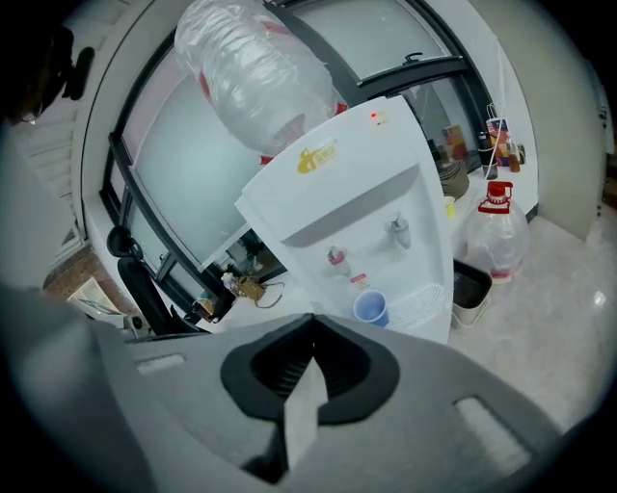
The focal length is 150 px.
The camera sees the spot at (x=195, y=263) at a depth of 115.0 cm.
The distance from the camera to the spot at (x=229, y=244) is 103.6 cm.
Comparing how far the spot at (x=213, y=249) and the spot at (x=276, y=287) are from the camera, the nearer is the spot at (x=276, y=287).
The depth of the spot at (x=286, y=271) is 100.3 cm.
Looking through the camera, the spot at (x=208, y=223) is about 98.3 cm away.
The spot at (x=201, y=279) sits 114.9 cm from the camera.
